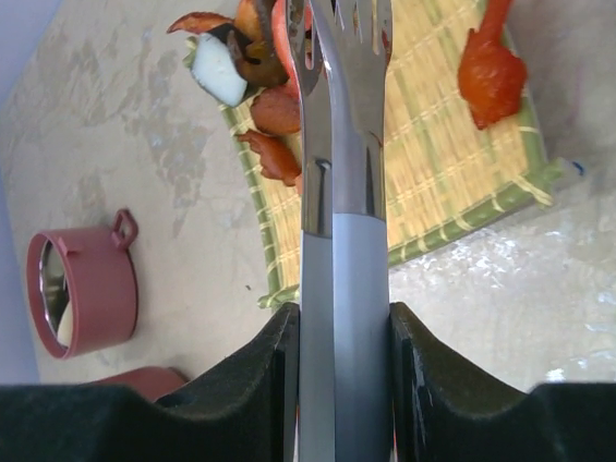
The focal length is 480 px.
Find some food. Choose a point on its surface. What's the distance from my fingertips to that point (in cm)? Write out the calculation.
Where the fingertips would meet: at (346, 319), depth ≈ 14.8 cm
Food: at (277, 158), depth ≈ 32.2 cm
Forward = object depth − fingertip depth = 32.2 − 14.8 = 17.4 cm
Right of the fingertips ≈ -4.9 cm
Down from the fingertips ≈ -7.8 cm
Total distance = √(forward² + right² + down²) = √(17.4² + (-4.9)² + (-7.8)²) = 19.7 cm
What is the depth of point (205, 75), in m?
0.32
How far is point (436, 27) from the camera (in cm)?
25.2
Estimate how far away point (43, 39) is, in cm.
63.5
